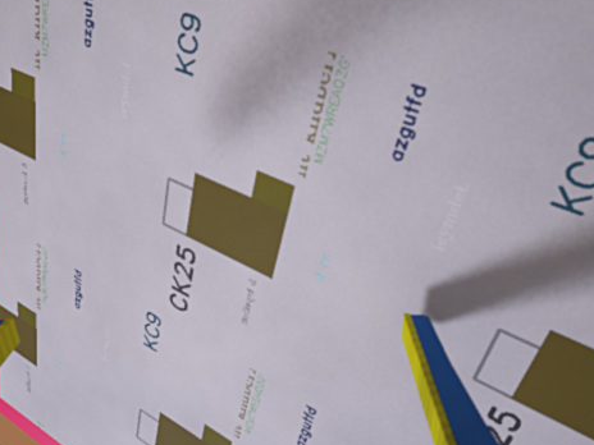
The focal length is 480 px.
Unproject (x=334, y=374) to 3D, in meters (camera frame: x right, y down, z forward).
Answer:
(0.010, 0.040, 0.128)

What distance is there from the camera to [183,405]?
16.1cm

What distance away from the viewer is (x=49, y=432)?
209 millimetres

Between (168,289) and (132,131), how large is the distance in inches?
1.91

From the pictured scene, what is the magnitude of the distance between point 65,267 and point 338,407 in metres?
0.104

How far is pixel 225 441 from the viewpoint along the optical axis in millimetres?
157

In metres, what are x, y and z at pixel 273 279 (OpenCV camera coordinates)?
(-0.006, 0.015, 0.127)

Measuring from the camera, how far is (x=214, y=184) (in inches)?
4.94

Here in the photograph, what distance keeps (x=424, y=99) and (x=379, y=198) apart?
0.024m

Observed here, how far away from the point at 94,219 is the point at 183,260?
0.036 m

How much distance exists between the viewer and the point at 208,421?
0.517 feet

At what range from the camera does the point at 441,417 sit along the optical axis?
0.081 m

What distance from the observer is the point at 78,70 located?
13.5cm

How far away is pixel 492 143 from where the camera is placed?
92mm

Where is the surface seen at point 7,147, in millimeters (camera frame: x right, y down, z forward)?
(-98, -25, 160)

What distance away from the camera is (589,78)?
81 millimetres
